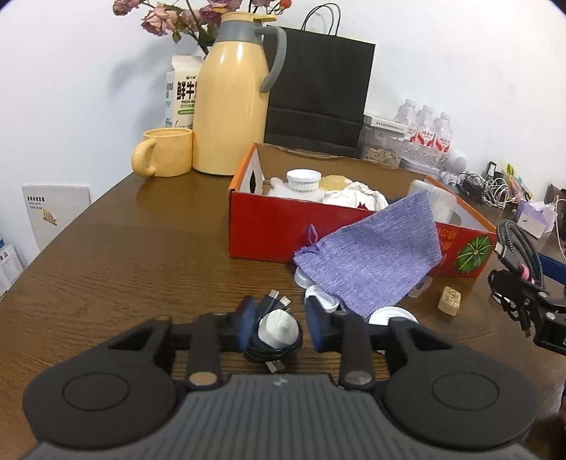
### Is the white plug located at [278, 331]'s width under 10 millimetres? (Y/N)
N

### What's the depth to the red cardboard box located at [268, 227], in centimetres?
23.9 centimetres

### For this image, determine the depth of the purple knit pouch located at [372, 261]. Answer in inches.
9.8 inches

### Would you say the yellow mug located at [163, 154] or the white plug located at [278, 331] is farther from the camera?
The yellow mug

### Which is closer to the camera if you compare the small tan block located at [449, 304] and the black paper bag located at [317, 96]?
The small tan block

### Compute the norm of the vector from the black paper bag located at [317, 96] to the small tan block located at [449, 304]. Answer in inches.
19.7 inches

